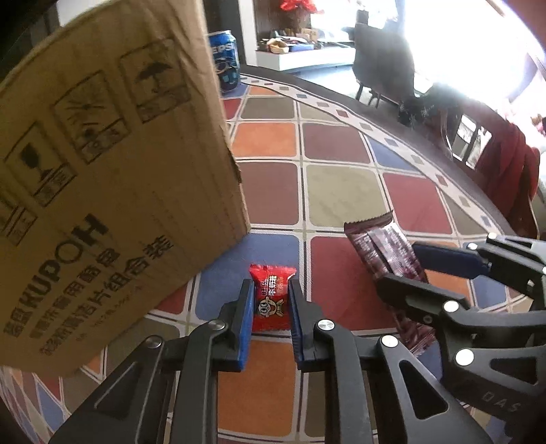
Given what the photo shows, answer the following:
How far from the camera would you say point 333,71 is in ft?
6.875

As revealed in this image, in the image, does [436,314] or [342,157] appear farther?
[342,157]

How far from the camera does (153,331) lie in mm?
119

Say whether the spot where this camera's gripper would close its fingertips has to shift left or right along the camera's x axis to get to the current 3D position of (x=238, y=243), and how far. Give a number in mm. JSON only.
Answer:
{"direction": "left", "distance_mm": 23}

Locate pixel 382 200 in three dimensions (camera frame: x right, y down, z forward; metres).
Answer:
(0.097, -0.027, 0.162)

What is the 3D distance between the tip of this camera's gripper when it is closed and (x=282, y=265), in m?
0.018

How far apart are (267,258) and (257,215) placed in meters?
0.036

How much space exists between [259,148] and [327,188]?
8.2 centimetres

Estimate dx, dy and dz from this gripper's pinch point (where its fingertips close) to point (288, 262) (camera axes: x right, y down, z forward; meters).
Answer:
(0.013, -0.014, 0.010)

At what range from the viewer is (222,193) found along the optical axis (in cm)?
9.6

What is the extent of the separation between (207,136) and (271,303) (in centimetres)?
8.8

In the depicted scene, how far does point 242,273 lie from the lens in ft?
0.455

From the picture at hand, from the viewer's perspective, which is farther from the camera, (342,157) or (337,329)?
(342,157)

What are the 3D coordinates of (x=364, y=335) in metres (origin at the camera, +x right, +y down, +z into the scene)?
(0.060, 0.066, 0.112)

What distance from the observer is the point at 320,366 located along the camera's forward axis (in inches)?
2.54

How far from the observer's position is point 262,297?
112 mm

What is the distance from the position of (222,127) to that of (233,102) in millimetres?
245

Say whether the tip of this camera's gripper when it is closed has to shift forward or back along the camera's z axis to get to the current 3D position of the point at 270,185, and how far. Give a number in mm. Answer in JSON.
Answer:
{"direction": "forward", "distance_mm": 45}

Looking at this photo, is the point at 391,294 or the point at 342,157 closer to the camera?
the point at 391,294

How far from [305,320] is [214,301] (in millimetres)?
70

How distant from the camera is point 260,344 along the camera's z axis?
115 mm

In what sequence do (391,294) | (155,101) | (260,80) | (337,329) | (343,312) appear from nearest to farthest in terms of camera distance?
(155,101)
(337,329)
(391,294)
(343,312)
(260,80)

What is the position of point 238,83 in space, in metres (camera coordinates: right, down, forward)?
(-0.054, -0.244, 0.280)

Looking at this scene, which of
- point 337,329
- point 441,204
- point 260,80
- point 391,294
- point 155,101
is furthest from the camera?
point 260,80

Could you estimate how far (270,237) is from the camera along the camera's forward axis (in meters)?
0.151

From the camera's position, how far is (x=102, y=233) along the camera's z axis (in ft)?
0.198

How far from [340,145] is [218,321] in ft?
0.652
